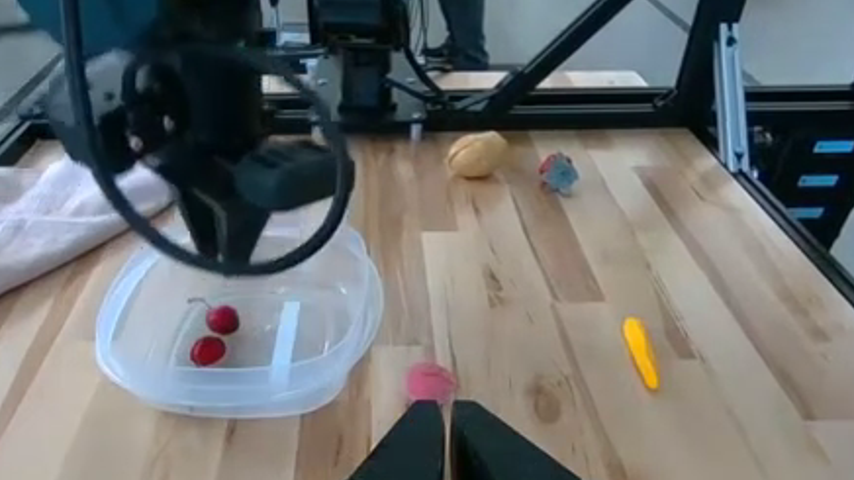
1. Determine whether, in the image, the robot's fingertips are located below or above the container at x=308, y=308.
below
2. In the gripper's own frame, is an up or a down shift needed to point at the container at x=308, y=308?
down
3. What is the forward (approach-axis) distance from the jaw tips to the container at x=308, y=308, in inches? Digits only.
13.8
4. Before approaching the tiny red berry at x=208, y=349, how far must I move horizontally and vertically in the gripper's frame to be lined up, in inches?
left 5.5 / down 4.2
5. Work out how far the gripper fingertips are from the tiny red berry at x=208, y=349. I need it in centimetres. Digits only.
34.5
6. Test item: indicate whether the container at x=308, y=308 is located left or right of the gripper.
left
